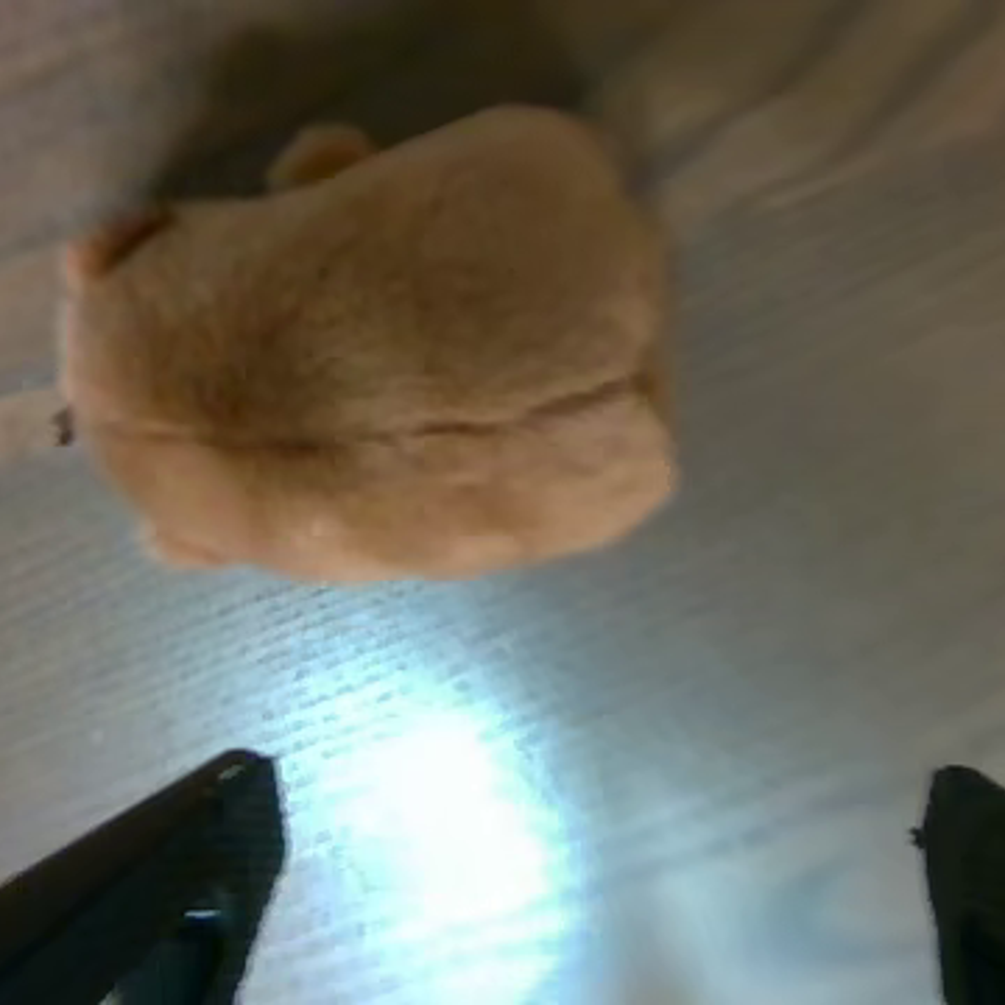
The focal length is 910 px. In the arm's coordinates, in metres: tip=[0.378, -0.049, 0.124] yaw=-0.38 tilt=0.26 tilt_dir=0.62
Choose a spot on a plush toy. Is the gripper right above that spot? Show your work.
Plush toy: pixel (364, 372)
Spot straight below the gripper: (519, 525)
Error right in the picture ≈ -0.029 m
Error up in the picture ≈ 0.043 m
Picture right, in the arm's axes = (cos(yaw), sin(yaw)) = (cos(-0.38), sin(-0.38)) = (0.929, -0.371)
Picture up, in the arm's axes = (-sin(yaw), cos(yaw)) = (0.371, 0.929)
Move = error right × picture right + error up × picture up = -0.029 × (0.929, -0.371) + 0.043 × (0.371, 0.929) = (-0.011, 0.051) m
New position = tip + move = (0.378, -0.049) + (-0.011, 0.051) = (0.367, 0.002) m
Distance to move = √((-0.011)² + 0.051²) = 0.052 m
Lined up (within 0.02 m)? 0.052 ≥ 0.02, so no
